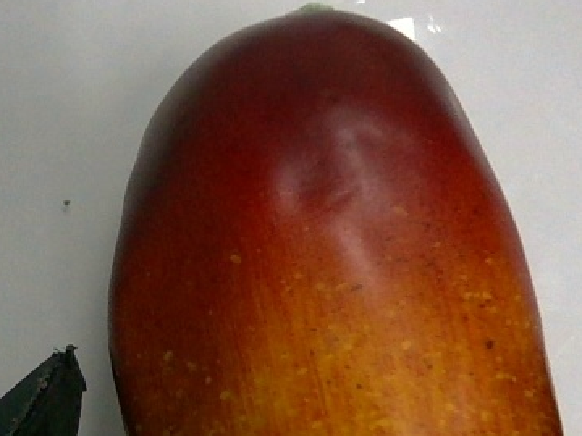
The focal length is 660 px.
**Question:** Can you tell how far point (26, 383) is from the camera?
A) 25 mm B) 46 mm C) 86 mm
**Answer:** C

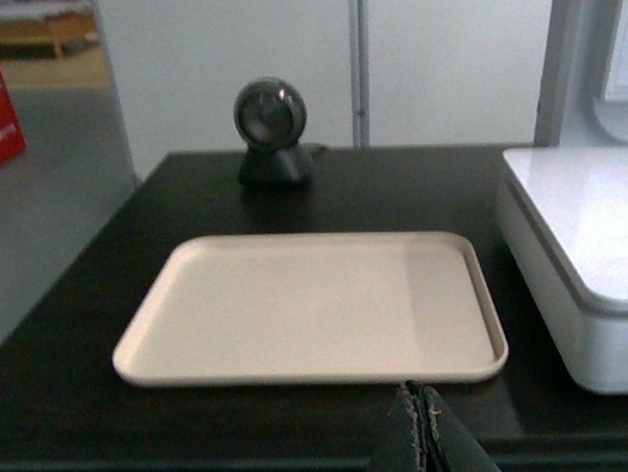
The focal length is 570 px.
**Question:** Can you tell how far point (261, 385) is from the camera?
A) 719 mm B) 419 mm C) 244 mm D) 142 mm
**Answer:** B

